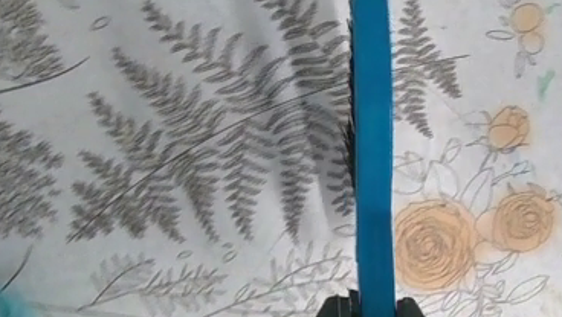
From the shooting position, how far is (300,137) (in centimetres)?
25.5

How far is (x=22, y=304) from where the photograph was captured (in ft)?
0.827

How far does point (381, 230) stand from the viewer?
142 millimetres

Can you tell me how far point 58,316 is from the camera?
258 millimetres

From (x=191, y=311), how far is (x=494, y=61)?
0.154 m

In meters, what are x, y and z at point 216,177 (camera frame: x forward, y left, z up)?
(0.255, 0.023, -0.008)

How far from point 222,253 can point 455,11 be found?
130 mm

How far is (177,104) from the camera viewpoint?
25.1 centimetres

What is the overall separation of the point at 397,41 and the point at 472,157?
5.5cm

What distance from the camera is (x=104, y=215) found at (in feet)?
0.834

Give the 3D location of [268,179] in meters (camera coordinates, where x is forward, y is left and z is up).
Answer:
(0.256, 0.004, -0.008)

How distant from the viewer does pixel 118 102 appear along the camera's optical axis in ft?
0.819

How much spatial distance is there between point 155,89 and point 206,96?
18 mm

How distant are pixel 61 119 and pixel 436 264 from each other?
15.2 centimetres

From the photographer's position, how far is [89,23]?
0.807 ft

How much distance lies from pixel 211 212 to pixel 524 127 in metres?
0.129

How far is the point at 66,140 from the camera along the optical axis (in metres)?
0.250

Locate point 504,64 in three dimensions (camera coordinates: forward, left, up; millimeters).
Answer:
(255, -89, 38)
